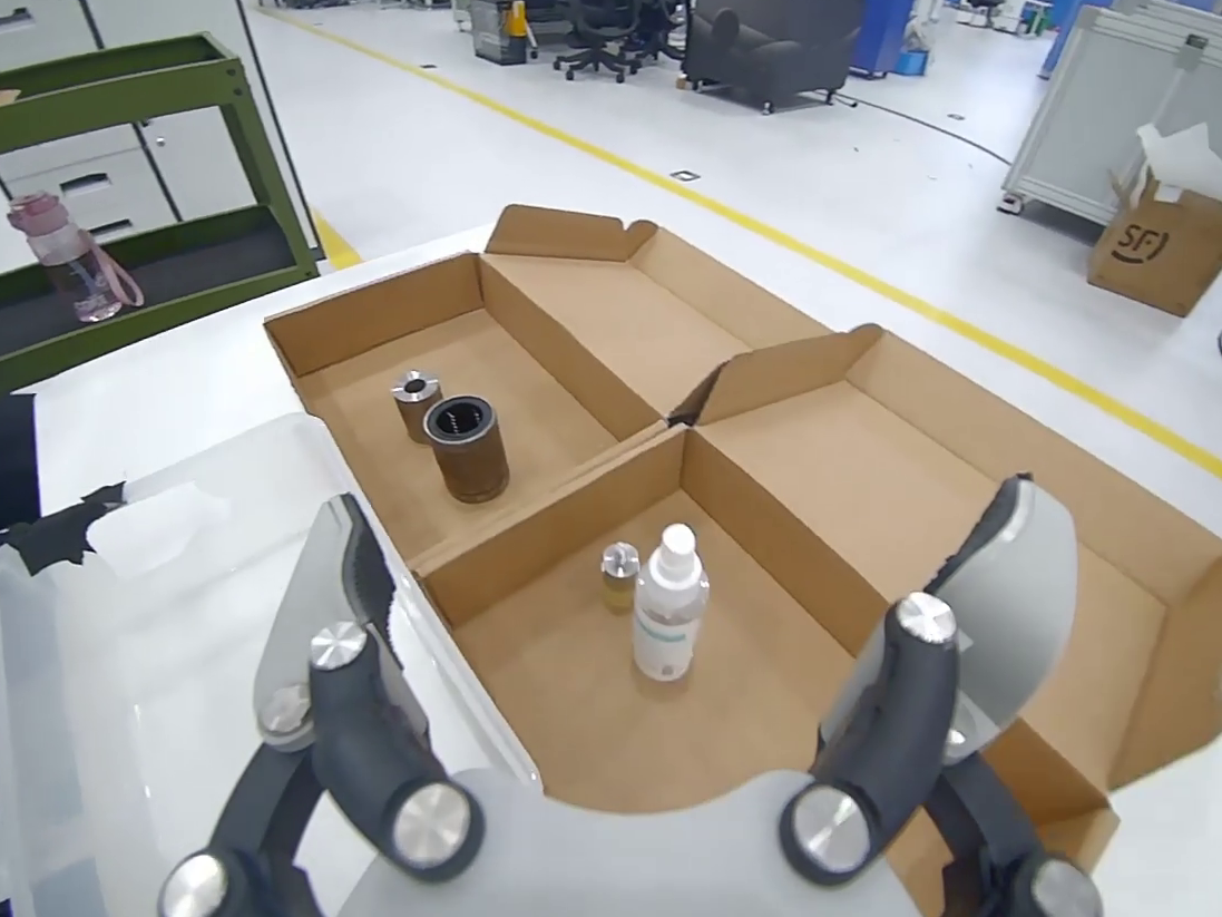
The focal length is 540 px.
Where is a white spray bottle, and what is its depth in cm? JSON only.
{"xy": [668, 621], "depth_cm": 28.1}
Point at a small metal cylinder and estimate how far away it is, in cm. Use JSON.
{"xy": [414, 406], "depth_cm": 42.7}
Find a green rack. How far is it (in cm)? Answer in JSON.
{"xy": [184, 241], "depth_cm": 99.1}
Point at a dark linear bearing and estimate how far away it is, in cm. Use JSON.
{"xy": [468, 446], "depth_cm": 37.8}
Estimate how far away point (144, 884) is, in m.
0.252
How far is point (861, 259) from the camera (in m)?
1.870
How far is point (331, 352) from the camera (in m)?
0.512
